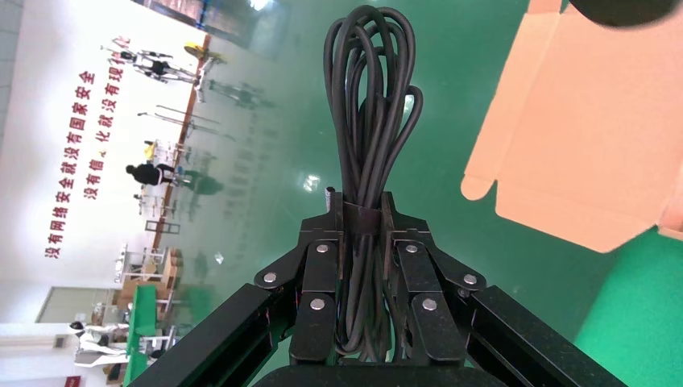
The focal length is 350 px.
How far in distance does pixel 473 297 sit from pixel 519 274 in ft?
1.430

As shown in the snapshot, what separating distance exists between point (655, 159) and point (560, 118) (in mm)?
115

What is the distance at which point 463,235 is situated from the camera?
0.566m

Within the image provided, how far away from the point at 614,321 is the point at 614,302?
2.1 centimetres

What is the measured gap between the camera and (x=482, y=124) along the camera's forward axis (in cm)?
55.4

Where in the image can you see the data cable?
(370, 120)

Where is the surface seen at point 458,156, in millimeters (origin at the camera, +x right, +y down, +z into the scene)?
(196, -69, 590)

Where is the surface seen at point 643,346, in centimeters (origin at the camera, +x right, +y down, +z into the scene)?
(31.6, 15.6, 36.4)

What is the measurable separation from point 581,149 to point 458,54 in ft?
0.971

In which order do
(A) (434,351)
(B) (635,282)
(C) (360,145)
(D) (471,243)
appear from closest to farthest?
(A) (434,351)
(C) (360,145)
(B) (635,282)
(D) (471,243)

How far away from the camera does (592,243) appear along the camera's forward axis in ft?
1.336

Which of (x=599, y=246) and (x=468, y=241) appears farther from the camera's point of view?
(x=468, y=241)

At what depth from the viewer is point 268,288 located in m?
0.104

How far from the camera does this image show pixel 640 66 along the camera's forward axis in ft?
1.249

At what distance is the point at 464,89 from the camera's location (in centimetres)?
60.1

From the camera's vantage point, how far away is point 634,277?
377 millimetres

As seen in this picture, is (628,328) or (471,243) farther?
(471,243)

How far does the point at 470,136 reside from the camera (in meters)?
0.574
